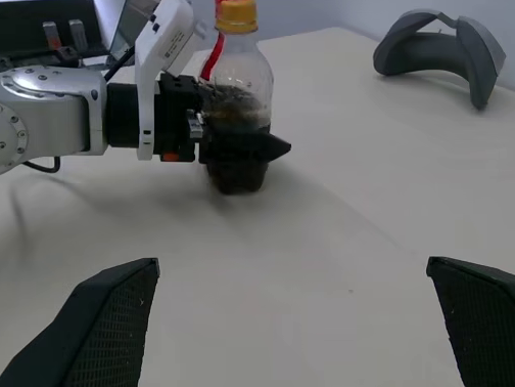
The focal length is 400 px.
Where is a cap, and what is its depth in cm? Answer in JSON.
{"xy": [234, 9], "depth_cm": 29.5}
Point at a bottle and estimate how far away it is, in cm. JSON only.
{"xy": [236, 73], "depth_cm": 31.7}
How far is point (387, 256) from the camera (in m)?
0.314
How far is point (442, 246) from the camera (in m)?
0.323
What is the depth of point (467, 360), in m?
0.086
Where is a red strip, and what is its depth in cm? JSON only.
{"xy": [214, 57], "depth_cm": 32.4}
